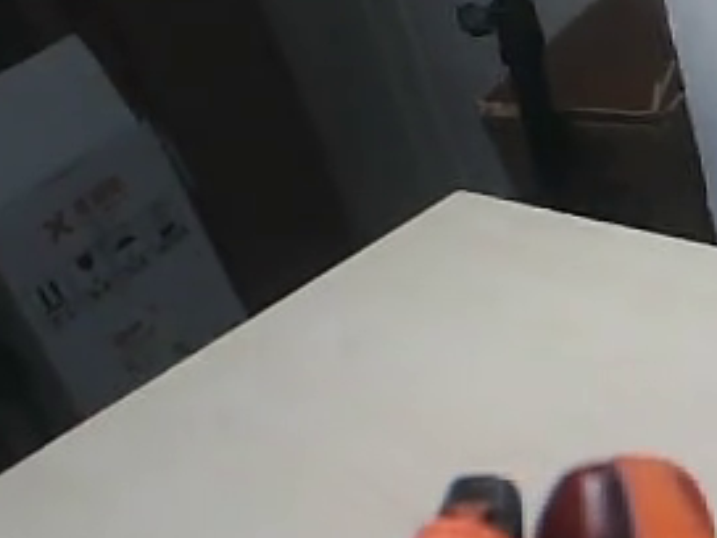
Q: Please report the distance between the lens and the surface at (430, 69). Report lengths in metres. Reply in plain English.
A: Looking through the camera, the surface at (430, 69) is about 1.432 metres away.
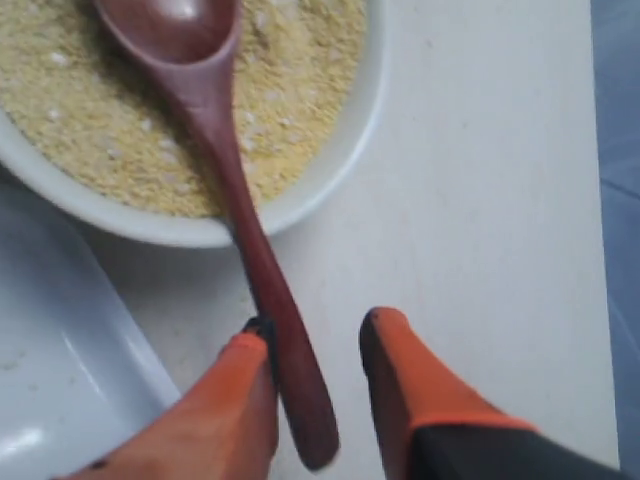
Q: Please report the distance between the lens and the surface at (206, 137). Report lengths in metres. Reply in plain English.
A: Looking through the camera, the surface at (206, 137) is about 0.134 metres away.
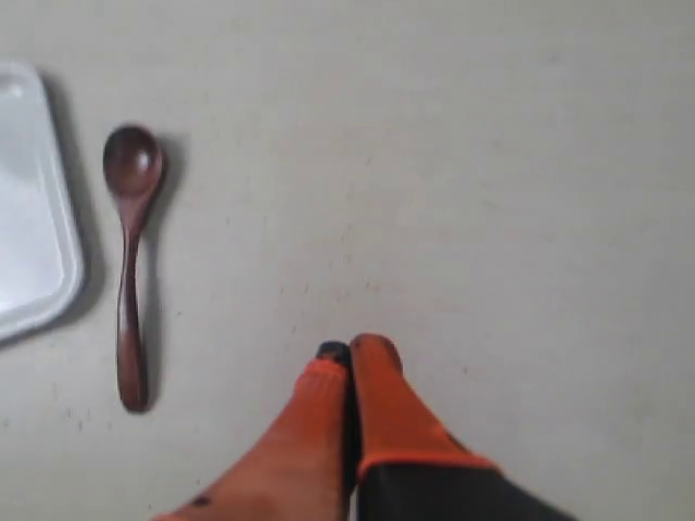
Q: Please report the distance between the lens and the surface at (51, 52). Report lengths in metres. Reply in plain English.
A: Looking through the camera, the surface at (51, 52) is about 0.393 metres away.
